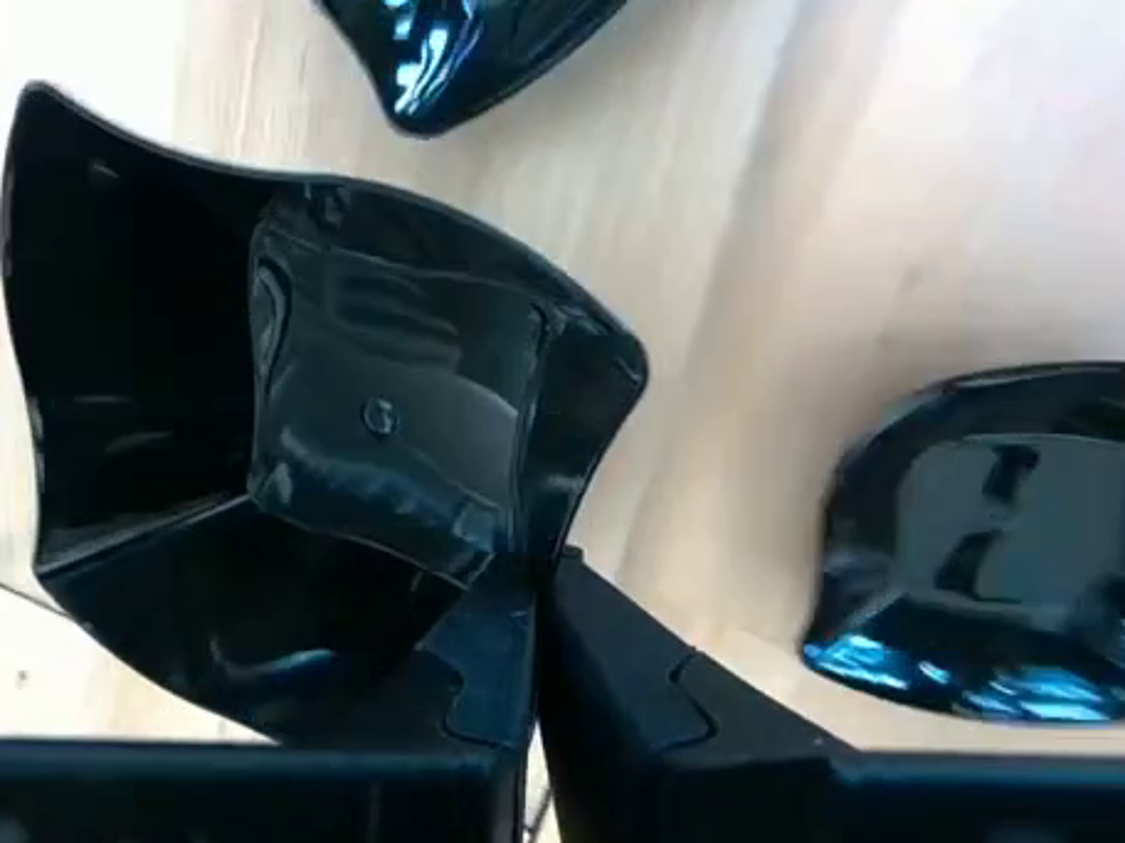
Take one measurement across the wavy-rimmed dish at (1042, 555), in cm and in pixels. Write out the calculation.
Physical size ≈ 8.1 cm
Edge pixels: (1020, 368), (1020, 720)
Apparent size = 720 − 368 = 352 px
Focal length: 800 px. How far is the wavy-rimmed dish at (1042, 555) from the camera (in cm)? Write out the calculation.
Distance = focal length × physical size / apparent size = 800 × 8.1 / 352 = 18.4 cm
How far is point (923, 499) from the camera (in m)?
0.181
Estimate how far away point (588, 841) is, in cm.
7.6
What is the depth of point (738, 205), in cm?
19.9
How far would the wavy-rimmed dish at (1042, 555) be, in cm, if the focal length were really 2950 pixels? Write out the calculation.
Distance = focal length × physical size / apparent size = 2950 × 8.1 / 352 = 67.9 cm
